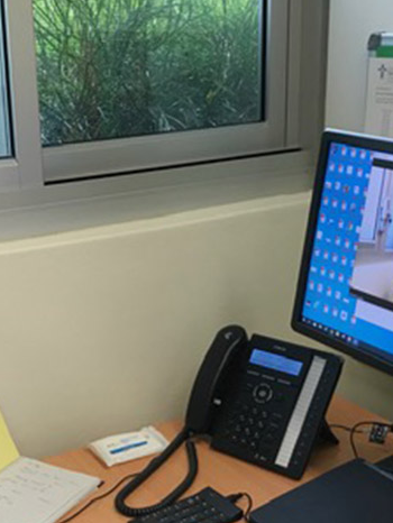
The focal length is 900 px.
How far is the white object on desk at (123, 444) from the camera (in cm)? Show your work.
Edge pixels: (94, 455), (165, 437)
Physical size ~ 13.8 cm
Apparent size = sqrt((165 - 94)**2 + (455 - 437)**2) = 73 px
Distance from the camera = focal length * physical size / apparent size = 900 * 13.8 / 73 = 170.1 cm
